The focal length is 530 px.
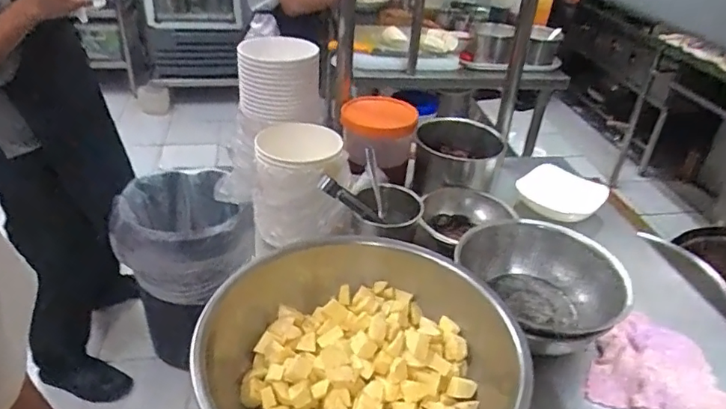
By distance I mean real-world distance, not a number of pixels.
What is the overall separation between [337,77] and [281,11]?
117.9cm

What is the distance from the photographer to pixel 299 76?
3.144ft

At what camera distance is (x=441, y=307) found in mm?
695

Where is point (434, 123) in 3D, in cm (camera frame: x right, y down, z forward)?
(15.3, -17.3, 113.0)

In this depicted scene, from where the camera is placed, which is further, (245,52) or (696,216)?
(696,216)

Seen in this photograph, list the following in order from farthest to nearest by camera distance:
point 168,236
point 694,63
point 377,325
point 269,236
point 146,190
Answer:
point 694,63
point 146,190
point 168,236
point 269,236
point 377,325

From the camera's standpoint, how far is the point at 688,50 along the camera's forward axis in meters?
2.238

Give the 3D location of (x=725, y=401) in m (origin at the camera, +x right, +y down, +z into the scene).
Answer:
(0.463, 0.252, 0.672)

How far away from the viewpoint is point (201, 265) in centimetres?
142.1

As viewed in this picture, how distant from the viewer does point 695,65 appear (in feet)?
6.909

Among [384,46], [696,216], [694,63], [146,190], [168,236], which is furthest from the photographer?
[696,216]

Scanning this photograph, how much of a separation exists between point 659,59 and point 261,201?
237.3 cm

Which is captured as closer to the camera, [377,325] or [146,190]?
[377,325]

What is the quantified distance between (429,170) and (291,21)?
1.209 meters

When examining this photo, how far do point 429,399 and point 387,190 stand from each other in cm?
39.7

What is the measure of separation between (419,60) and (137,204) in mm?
1049

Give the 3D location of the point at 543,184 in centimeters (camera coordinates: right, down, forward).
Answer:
(36.5, -4.0, 106.7)

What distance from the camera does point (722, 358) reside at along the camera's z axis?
0.772 metres

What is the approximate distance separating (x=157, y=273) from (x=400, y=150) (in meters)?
0.898

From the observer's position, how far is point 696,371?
68.1cm

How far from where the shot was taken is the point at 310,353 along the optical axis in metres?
0.627

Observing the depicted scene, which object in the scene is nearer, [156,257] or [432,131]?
[432,131]

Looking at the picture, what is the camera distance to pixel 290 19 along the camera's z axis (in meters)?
2.005
